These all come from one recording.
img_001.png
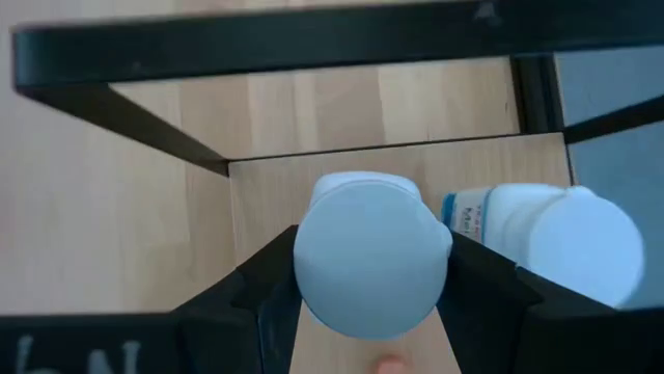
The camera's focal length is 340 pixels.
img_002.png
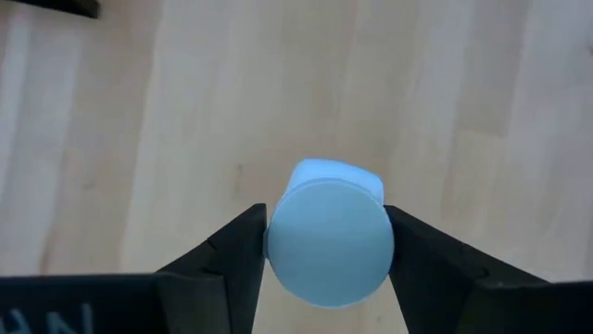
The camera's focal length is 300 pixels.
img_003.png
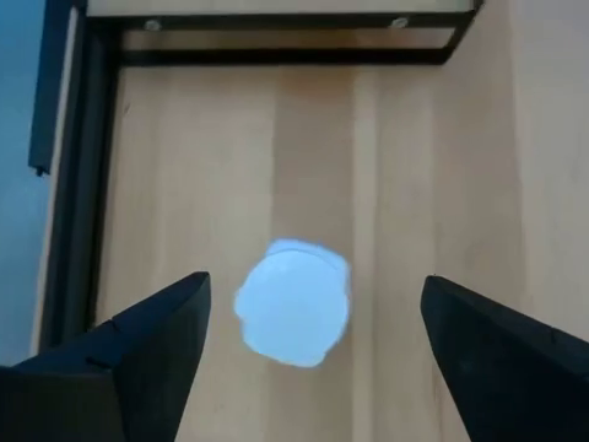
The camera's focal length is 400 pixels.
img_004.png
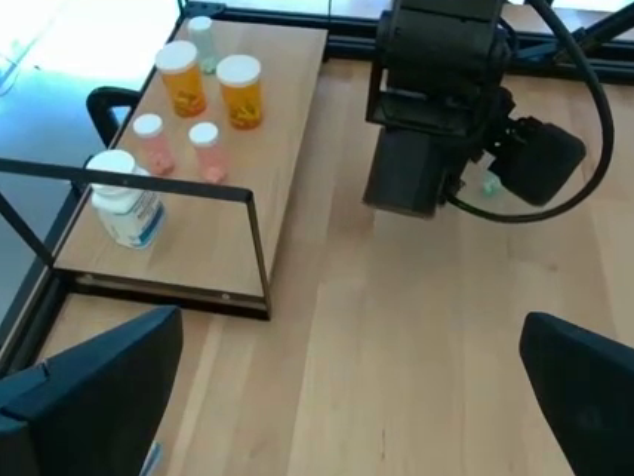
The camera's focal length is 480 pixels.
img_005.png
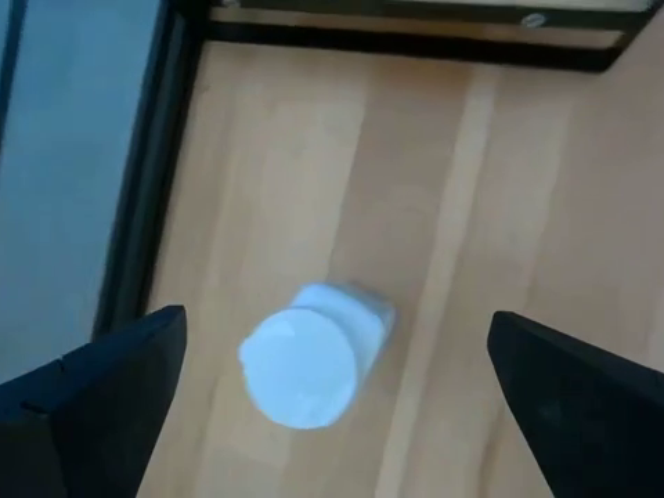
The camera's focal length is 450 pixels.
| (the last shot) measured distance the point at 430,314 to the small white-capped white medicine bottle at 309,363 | 9.1 cm. |
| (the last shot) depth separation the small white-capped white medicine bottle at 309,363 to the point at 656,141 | 5.6 cm. |
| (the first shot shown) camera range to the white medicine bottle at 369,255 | 8.2 cm. |
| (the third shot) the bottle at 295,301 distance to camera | 13.8 cm. |
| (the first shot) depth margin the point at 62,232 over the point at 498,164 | 3.1 cm. |
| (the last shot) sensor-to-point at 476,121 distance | 21.4 cm. |
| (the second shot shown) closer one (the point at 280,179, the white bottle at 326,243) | The white bottle at 326,243. |
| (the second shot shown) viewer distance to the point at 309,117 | 22.6 cm. |
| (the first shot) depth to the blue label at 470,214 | 14.7 cm. |
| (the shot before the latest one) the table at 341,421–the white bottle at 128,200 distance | 25.5 cm. |
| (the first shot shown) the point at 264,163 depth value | 18.9 cm. |
